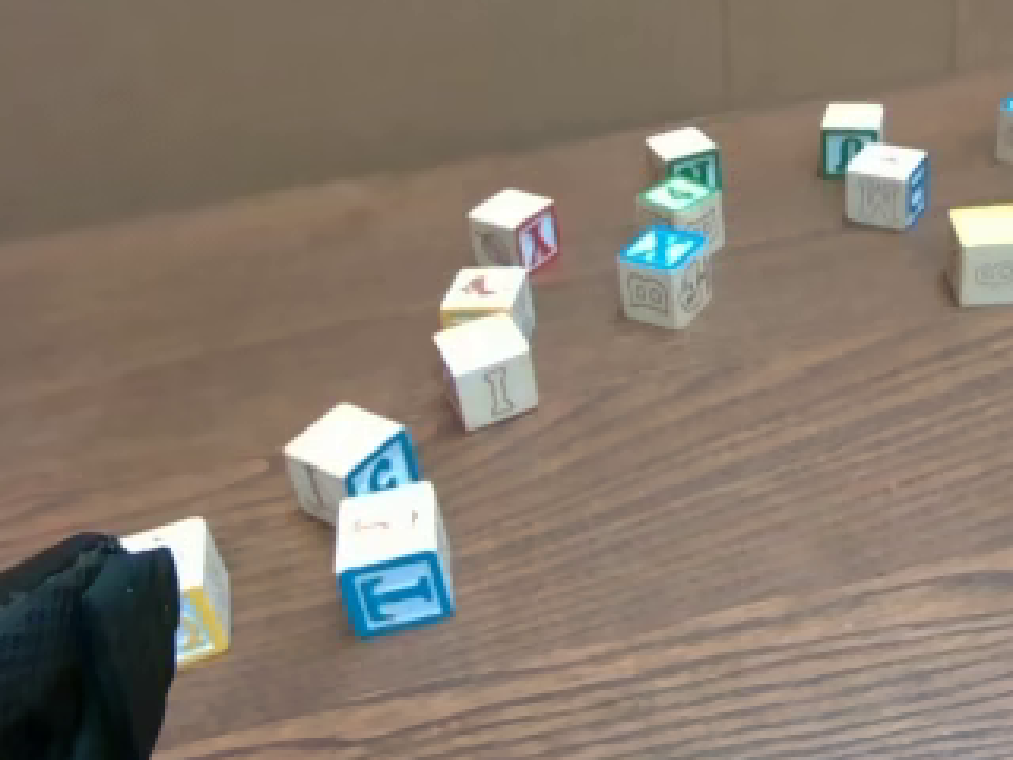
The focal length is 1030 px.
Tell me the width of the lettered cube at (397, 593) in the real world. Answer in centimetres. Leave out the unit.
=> 3.3
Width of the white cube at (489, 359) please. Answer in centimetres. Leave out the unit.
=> 3.2
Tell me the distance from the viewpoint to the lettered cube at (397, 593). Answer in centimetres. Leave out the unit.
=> 30.5
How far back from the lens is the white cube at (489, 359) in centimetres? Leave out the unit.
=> 38.4
